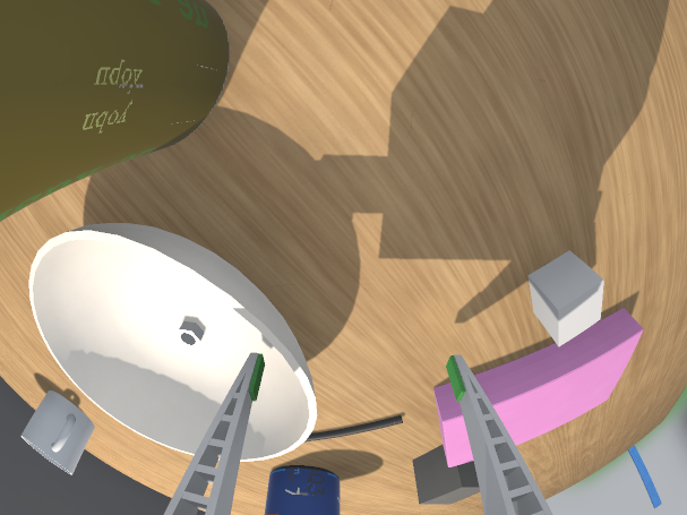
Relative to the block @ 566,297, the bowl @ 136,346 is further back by 32 mm.
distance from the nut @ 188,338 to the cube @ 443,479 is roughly 229 mm
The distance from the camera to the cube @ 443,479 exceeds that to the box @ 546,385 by 52 mm.
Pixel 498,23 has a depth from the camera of 76 mm.
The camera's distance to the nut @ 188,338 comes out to 137 mm.
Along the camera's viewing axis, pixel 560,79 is 84 mm out.
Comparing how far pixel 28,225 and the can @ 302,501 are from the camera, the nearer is pixel 28,225.
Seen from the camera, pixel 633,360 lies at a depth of 188 mm.
